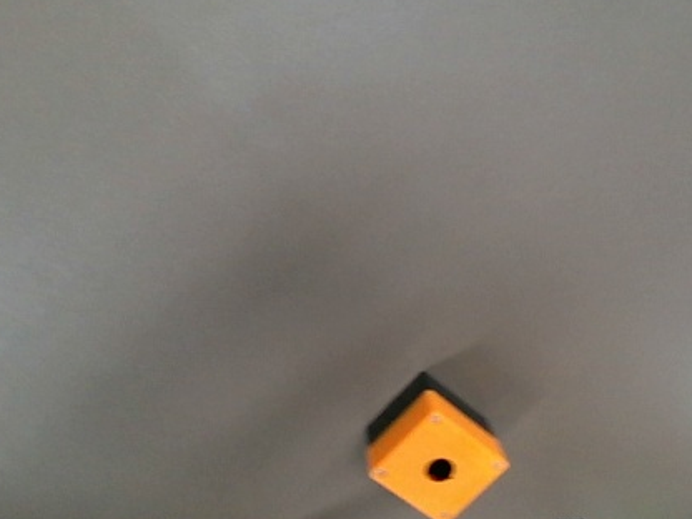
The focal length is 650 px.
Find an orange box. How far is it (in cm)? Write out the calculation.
Location: (434, 454)
Opposite edges: (387, 407), (476, 497)
Size in pixels = √((476 − 387)² + (497 − 407)²) = 127 px
Actual size ≈ 9.7 cm
Depth = focal length × actual size ÷ size in pixels = 650 × 9.7 ÷ 127 = 49.6 cm
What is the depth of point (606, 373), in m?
0.54
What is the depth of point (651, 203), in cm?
48.4
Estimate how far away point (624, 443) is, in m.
0.57
